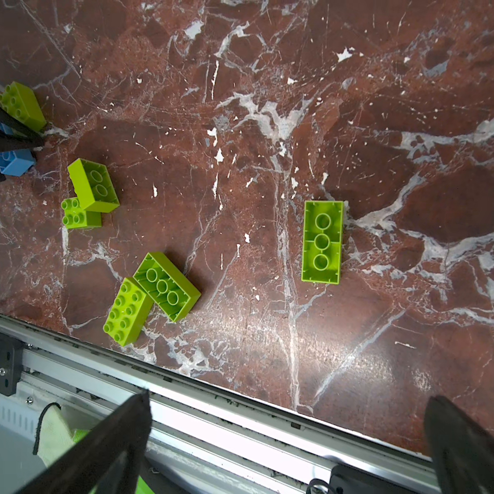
- If this photo were mirrored by mistake, on which side of the lime green lego @ x=160, y=278 would the long green lego @ x=18, y=101 appear, left or right?
- right
- If the long green lego @ x=18, y=101 and the lime green lego @ x=160, y=278 were accidentally swapped, on which side of the lime green lego @ x=160, y=278 would the long green lego @ x=18, y=101 then be, right or left?
- right
